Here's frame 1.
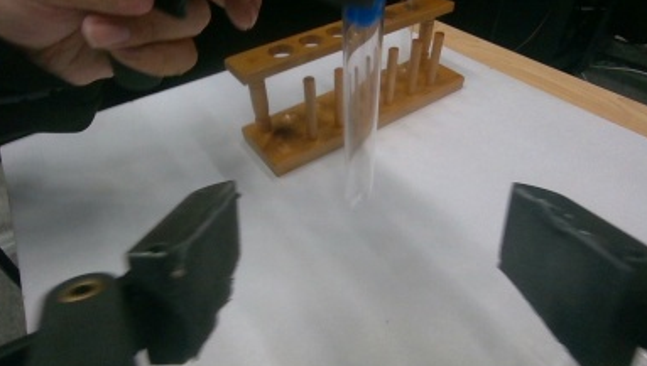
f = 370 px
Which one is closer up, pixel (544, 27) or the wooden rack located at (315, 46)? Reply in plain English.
The wooden rack located at (315, 46) is nearer.
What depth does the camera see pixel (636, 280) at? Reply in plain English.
Its depth is about 6.3 cm.
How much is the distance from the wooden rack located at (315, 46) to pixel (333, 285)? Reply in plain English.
I'd say 20.7 cm.
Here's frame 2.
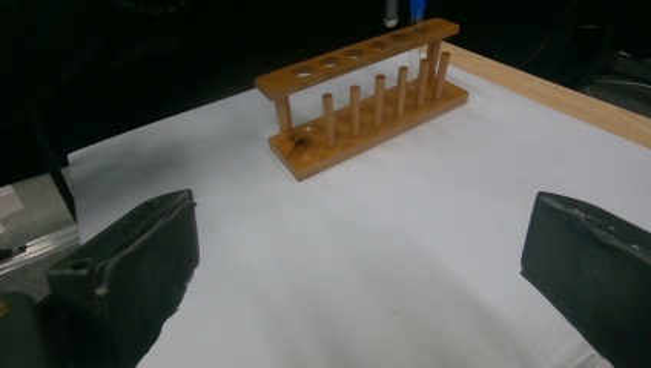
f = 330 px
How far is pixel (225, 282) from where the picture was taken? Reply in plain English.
Estimated at 25.4 cm.
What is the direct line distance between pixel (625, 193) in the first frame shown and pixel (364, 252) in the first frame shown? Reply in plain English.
It's about 22.2 cm.
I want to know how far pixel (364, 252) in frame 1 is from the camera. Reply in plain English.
It's about 26.3 cm away.
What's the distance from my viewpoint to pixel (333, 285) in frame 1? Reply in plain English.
Approximately 24.5 cm.
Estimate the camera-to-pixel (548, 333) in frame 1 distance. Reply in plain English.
About 21.5 cm from the camera.
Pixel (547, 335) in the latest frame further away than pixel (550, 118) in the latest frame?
no
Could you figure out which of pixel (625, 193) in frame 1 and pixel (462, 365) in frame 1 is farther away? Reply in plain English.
My answer is pixel (625, 193) in frame 1.
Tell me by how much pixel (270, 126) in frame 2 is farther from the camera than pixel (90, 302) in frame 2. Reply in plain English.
34.9 cm, approximately.
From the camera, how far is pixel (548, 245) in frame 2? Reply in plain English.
8.0 cm or so.
